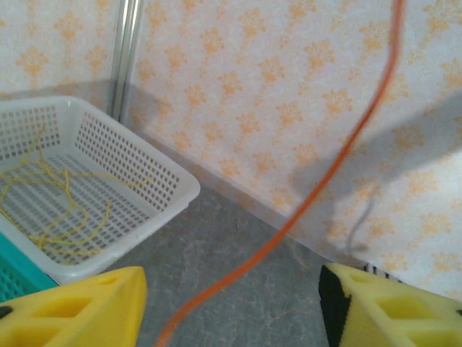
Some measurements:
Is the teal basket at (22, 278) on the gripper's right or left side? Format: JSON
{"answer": "left"}
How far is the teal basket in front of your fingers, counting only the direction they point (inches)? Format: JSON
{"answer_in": 5.2}
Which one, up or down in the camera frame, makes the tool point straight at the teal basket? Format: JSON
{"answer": "down"}
